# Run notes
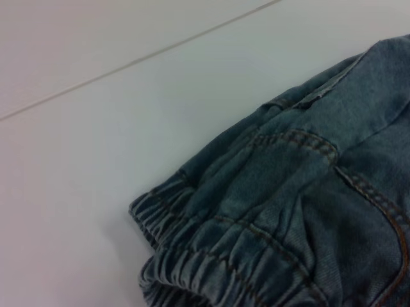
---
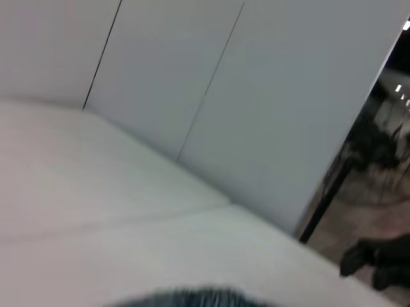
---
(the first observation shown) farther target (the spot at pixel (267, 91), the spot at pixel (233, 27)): spot at pixel (233, 27)
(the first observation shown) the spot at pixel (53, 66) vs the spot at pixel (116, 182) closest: spot at pixel (116, 182)
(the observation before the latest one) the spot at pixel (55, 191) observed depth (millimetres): 256
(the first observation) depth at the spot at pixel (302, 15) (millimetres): 366
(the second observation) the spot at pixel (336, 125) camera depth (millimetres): 834
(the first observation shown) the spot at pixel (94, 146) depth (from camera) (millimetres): 278
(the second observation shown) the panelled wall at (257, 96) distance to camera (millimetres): 902
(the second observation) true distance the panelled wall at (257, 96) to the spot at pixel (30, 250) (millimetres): 612
